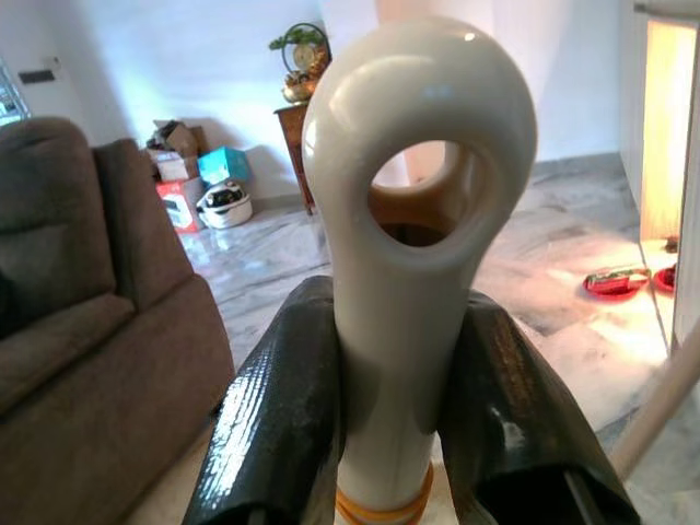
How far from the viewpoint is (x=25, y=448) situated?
787 mm

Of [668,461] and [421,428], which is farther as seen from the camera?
[668,461]

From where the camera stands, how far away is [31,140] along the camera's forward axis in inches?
34.01

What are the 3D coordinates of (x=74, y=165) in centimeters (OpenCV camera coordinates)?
(-55.4, -18.0, 89.0)

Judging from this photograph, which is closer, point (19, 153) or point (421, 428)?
point (421, 428)

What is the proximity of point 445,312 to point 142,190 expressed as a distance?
106.1 cm

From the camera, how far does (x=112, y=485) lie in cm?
90.5

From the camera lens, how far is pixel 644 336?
1.144 meters

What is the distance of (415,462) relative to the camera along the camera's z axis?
3.51 inches

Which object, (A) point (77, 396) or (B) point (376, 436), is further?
(A) point (77, 396)

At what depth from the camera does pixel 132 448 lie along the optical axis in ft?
3.089

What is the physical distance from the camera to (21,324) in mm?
882

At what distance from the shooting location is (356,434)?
0.079 m

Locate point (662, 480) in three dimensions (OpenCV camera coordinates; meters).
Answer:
(0.589, 0.427, 0.837)

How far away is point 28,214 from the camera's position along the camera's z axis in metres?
0.873

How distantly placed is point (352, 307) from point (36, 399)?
965mm

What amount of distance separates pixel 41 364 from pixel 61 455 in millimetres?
178

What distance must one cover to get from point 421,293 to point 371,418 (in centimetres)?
2.7

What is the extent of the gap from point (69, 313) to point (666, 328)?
1.398 metres

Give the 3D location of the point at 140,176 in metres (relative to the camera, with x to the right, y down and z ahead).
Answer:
(-0.475, -0.178, 1.000)
